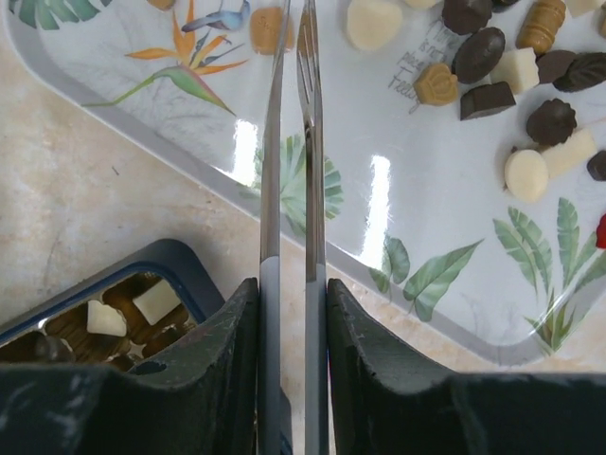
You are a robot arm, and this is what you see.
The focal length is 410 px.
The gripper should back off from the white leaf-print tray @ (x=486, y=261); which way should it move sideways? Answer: Left.
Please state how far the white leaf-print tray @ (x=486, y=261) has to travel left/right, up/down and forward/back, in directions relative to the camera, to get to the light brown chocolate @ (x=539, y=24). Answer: 11mm to the right; 154mm up; 53mm back.
